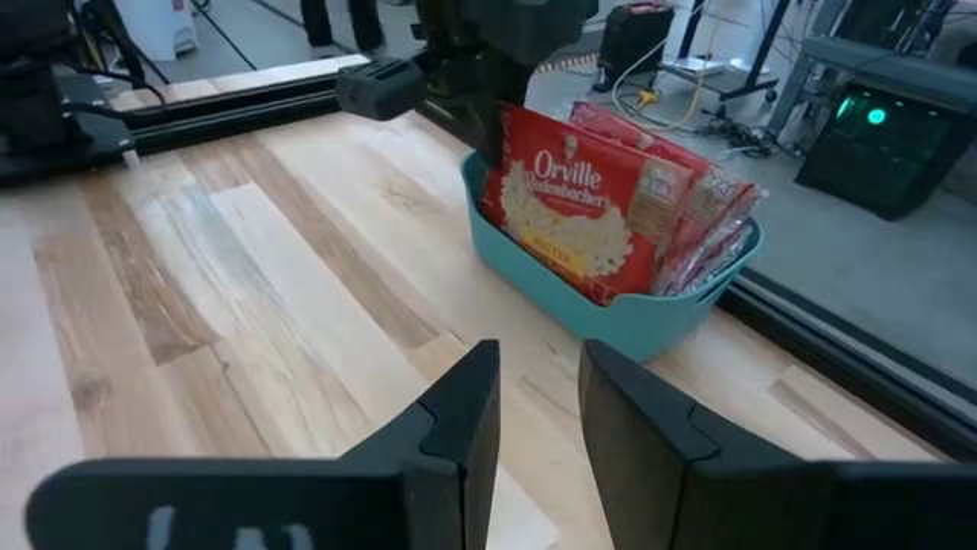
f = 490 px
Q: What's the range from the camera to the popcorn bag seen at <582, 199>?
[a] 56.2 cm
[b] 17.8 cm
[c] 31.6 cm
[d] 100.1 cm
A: [c]
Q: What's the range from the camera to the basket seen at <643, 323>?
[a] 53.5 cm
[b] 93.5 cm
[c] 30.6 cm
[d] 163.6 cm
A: [c]
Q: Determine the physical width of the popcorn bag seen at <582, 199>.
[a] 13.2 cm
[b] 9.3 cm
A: [b]
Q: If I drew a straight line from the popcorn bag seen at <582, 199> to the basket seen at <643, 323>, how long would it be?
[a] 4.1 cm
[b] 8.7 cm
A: [b]
